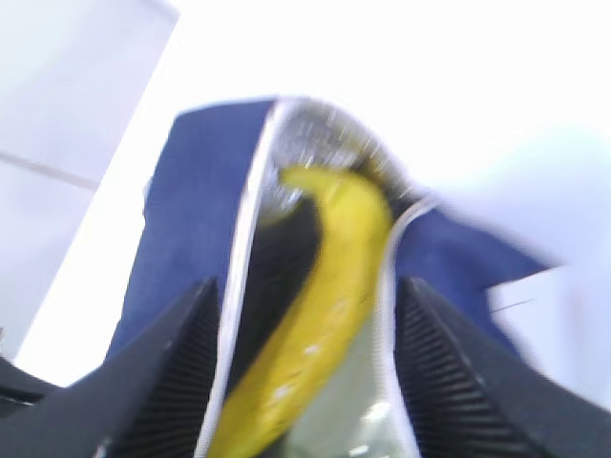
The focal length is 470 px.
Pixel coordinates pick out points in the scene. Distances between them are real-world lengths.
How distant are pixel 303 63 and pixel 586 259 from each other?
251 millimetres

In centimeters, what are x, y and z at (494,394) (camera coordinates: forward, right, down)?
(7.0, 2.8, 2.7)

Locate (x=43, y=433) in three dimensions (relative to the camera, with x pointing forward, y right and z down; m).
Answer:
(0.059, -0.033, 0.028)

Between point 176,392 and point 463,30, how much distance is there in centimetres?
26.7

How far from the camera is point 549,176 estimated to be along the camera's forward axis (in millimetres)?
237

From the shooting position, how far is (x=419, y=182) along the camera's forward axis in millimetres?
291

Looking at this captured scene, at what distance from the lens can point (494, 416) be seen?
65 millimetres

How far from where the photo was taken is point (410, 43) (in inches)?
12.02

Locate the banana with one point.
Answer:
[324,306]

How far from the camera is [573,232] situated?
0.748 feet

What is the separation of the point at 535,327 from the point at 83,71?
61.0cm

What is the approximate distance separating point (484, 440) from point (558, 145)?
0.679ft

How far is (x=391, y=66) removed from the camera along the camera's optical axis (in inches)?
12.39

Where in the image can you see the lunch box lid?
[353,411]

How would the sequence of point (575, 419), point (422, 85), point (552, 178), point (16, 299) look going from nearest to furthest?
1. point (575, 419)
2. point (552, 178)
3. point (422, 85)
4. point (16, 299)

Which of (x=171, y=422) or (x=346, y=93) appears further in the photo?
(x=346, y=93)

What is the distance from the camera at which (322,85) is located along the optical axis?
1.181ft

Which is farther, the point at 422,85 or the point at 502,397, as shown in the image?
the point at 422,85

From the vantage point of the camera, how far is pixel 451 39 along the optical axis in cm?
28.5
